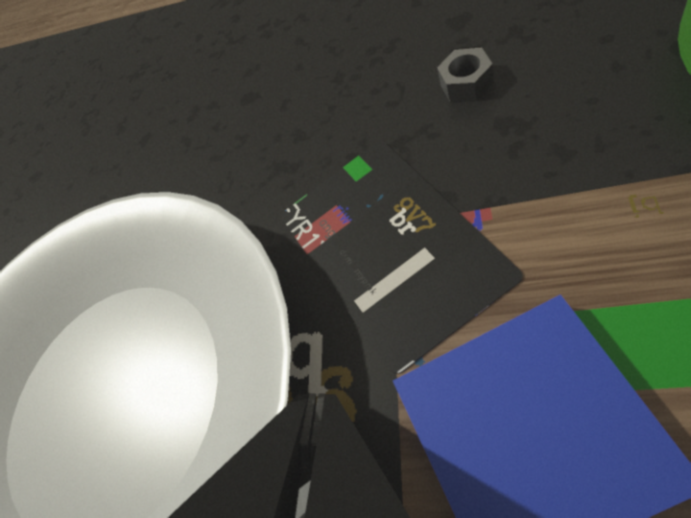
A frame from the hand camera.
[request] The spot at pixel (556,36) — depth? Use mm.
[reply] Roughly 195mm from the viewpoint.
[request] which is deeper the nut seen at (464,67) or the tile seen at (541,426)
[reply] The nut lies farther out.
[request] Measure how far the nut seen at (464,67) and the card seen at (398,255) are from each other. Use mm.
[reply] That's roughly 91mm.
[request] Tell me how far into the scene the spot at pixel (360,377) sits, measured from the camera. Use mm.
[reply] Depth: 155mm.
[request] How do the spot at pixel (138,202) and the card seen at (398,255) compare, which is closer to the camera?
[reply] The card seen at (398,255), I think.
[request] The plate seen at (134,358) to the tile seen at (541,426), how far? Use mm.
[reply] Roughly 148mm.
